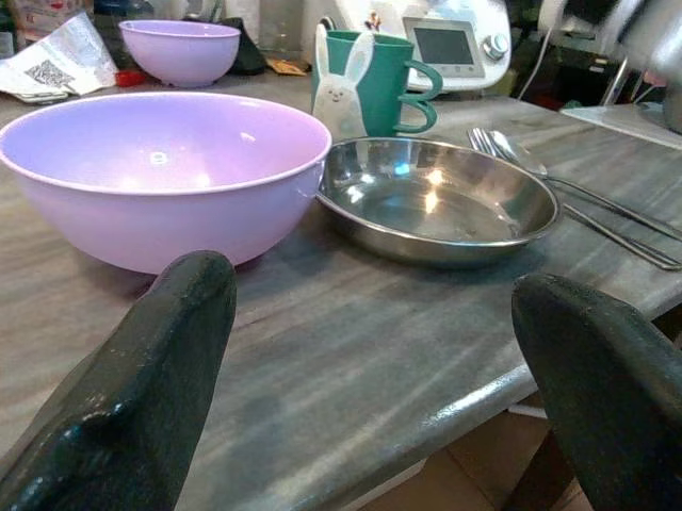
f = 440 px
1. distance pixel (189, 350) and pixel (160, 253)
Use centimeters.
approx. 11.0cm
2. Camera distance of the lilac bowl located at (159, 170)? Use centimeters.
approx. 24.9cm
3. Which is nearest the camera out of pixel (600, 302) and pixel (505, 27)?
pixel (600, 302)
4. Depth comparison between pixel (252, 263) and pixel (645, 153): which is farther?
pixel (645, 153)
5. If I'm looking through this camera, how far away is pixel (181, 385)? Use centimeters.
approx. 6.8cm
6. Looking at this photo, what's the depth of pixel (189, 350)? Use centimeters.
approx. 7.1cm
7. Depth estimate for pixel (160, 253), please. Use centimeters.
approx. 17.0cm
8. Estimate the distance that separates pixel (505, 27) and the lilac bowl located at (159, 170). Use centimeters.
approx. 60.5cm
